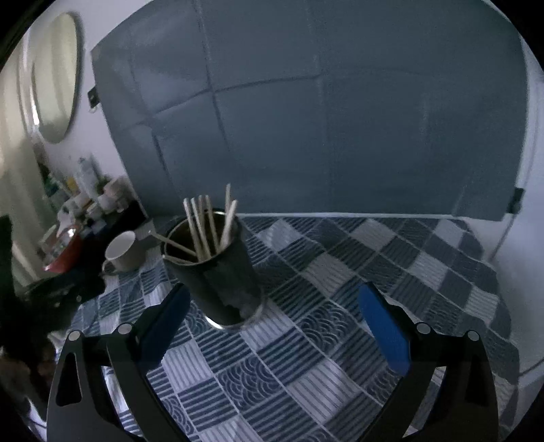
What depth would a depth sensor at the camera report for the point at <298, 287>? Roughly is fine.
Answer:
36 centimeters
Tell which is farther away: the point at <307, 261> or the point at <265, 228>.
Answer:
The point at <265, 228>
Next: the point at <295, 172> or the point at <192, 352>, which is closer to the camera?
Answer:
The point at <192, 352>
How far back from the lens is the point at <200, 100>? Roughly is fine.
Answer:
36 centimeters
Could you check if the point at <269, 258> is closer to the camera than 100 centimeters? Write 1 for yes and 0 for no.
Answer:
1
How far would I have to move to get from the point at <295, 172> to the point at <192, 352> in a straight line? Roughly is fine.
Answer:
40 centimeters
